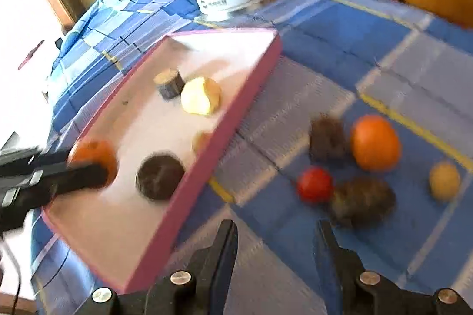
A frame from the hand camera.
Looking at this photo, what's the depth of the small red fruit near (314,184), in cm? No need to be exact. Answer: 19 cm.
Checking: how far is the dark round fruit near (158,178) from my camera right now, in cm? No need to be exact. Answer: 21 cm.
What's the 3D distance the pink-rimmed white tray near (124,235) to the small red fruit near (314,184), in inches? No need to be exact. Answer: 7 in.
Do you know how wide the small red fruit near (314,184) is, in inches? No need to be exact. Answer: 1 in.
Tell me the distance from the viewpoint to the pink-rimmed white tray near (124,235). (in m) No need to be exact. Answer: 0.21 m.
